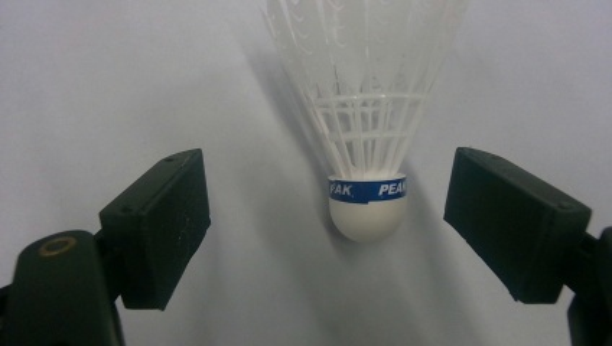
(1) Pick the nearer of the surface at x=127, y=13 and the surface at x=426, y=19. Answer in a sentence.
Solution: Between the surface at x=127, y=13 and the surface at x=426, y=19, the lens is nearest to the surface at x=426, y=19.
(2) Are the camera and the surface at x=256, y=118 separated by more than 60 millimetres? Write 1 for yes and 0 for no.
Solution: 1
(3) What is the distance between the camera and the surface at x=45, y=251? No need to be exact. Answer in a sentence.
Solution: Seen from the camera, the surface at x=45, y=251 lies at a depth of 61 millimetres.
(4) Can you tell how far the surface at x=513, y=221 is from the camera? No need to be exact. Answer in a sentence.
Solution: The surface at x=513, y=221 sits 71 millimetres from the camera.
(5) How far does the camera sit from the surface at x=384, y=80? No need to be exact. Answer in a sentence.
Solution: The surface at x=384, y=80 sits 86 millimetres from the camera.
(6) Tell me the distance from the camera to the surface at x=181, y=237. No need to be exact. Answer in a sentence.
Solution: The range from the camera to the surface at x=181, y=237 is 79 millimetres.
